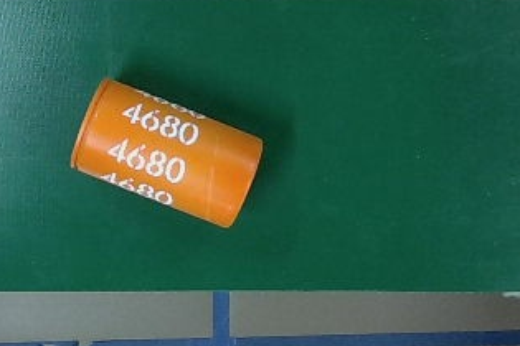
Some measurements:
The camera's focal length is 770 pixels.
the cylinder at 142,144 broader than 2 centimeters yes
